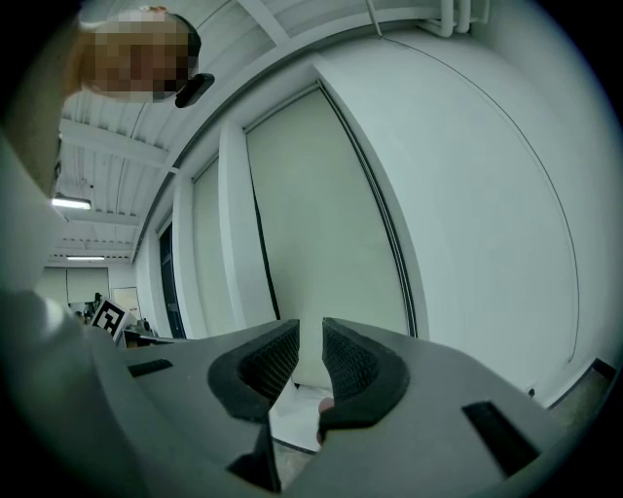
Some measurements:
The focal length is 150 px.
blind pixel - 322,214
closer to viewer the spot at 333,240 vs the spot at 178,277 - the spot at 333,240
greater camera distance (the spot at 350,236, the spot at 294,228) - the spot at 294,228
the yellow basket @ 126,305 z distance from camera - not in view
